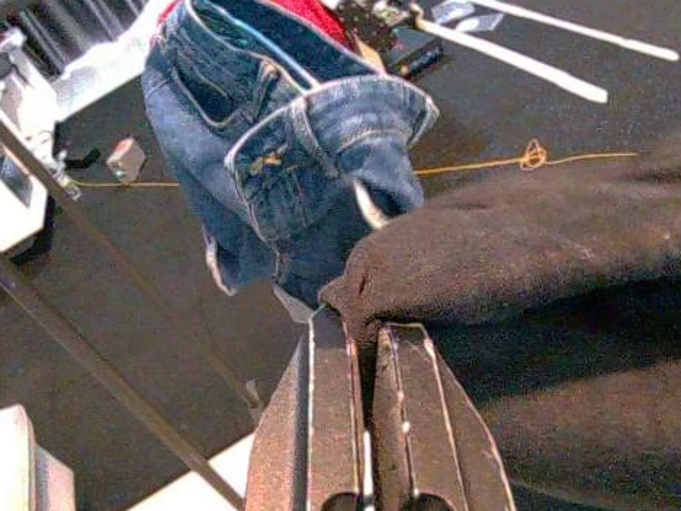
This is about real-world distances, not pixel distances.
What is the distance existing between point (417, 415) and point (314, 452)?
1.4 cm

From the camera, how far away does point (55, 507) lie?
90.2 centimetres

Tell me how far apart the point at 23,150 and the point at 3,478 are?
47.3cm

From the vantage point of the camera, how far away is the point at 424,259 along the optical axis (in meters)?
0.102

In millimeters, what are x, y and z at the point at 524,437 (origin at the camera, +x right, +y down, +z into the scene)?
(33, 33, 108)

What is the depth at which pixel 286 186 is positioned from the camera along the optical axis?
0.358 m

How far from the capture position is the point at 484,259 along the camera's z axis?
4.41 inches

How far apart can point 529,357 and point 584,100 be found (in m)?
1.402

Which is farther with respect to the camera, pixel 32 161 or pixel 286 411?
pixel 32 161

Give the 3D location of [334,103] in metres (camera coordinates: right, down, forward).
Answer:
(-0.003, -0.086, 0.331)

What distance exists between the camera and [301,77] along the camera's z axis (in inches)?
14.93

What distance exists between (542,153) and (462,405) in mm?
1307

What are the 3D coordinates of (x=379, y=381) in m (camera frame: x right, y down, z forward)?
(0.005, 0.018, 0.083)

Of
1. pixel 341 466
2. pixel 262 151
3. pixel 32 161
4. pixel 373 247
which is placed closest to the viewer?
pixel 341 466

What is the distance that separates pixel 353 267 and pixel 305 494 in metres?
0.043

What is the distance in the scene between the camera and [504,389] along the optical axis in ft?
0.366

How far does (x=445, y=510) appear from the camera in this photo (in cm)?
6.5

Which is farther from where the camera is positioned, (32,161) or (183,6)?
(32,161)

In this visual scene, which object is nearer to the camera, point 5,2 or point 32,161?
point 5,2

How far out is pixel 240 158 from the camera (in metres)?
0.352

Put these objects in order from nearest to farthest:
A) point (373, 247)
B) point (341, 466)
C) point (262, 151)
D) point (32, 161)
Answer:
1. point (341, 466)
2. point (373, 247)
3. point (262, 151)
4. point (32, 161)

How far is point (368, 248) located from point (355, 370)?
1.09 inches

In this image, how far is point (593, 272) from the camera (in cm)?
11.1
